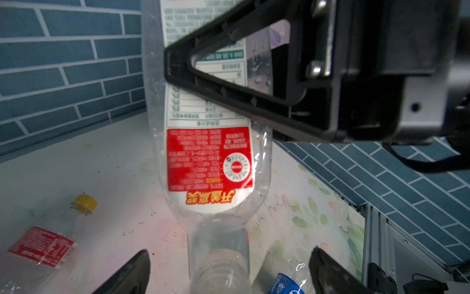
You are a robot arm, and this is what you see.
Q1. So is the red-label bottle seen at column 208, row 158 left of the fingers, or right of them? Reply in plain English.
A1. The red-label bottle seen at column 208, row 158? left.

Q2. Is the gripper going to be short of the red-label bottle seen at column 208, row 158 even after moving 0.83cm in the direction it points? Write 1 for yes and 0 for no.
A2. 1

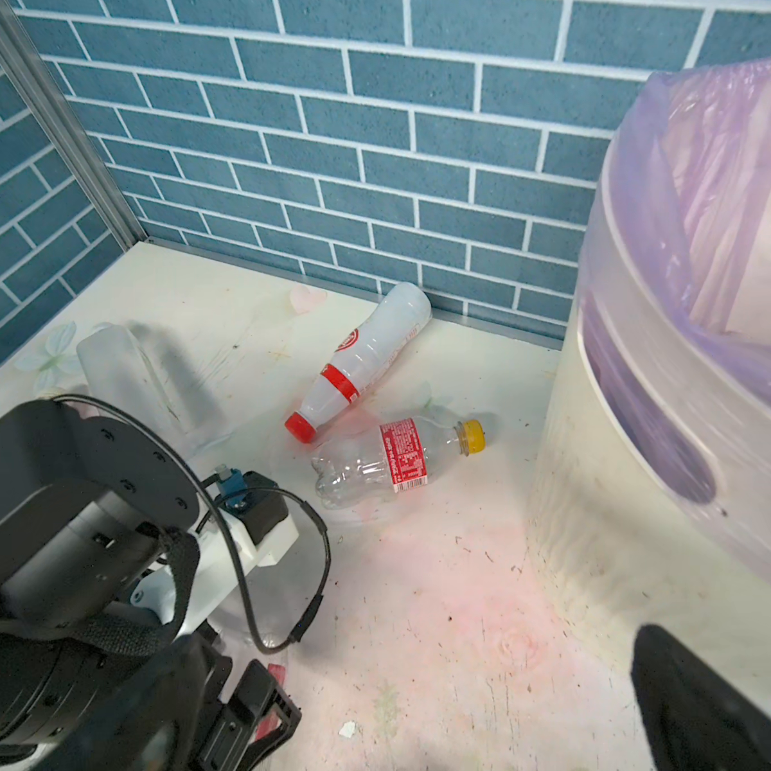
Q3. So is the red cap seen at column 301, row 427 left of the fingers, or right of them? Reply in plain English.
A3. The red cap seen at column 301, row 427? left.

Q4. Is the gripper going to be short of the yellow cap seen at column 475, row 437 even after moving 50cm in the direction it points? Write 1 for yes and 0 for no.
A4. 0

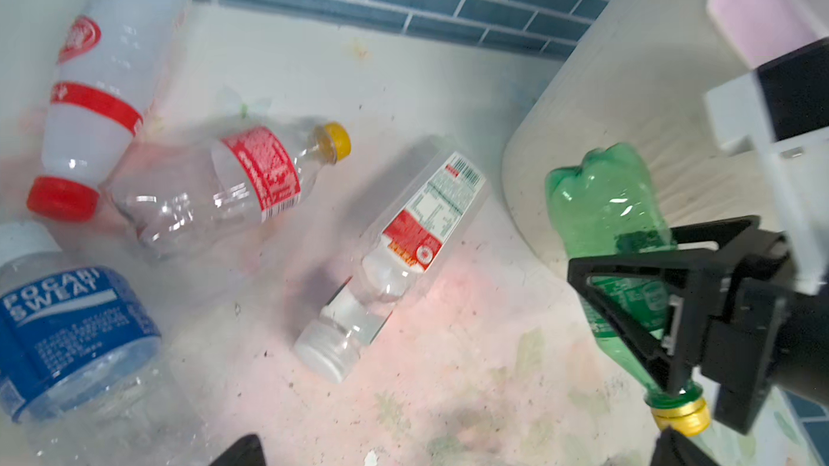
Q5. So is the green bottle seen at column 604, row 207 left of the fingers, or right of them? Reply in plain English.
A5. The green bottle seen at column 604, row 207? right.

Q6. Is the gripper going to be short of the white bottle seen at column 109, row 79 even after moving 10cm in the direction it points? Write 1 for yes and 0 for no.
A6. 1

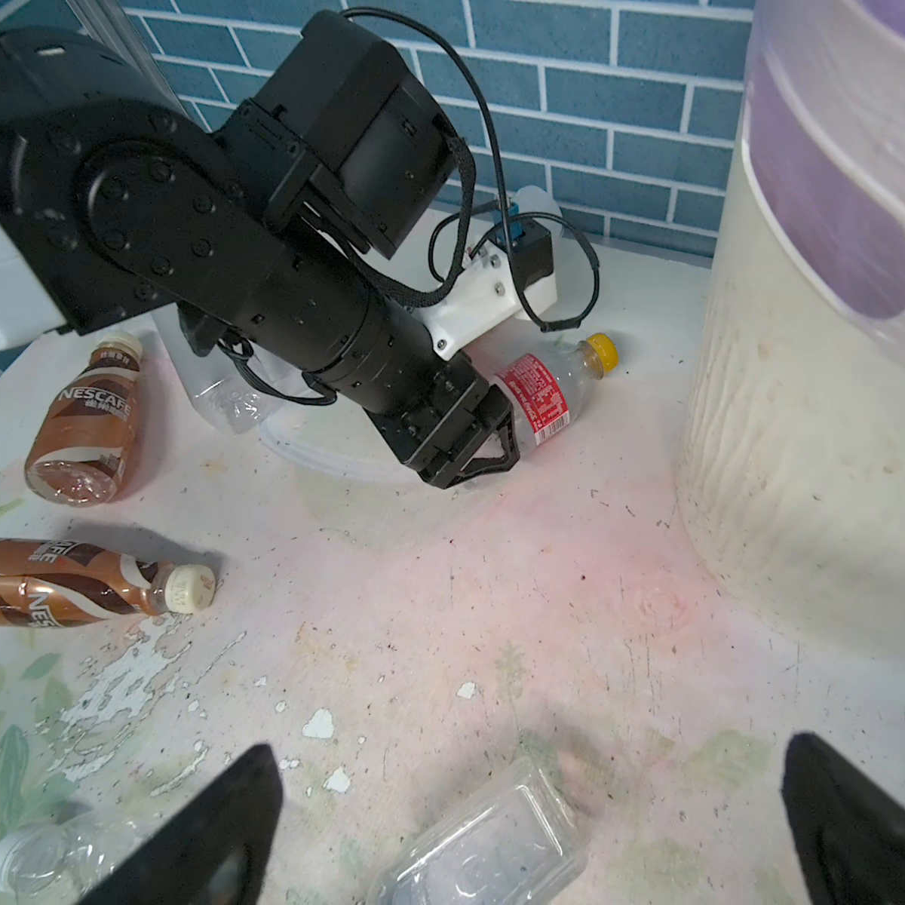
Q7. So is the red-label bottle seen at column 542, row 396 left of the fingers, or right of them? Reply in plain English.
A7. The red-label bottle seen at column 542, row 396? right.

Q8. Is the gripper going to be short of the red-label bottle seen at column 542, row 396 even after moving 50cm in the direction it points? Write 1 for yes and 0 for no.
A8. 0

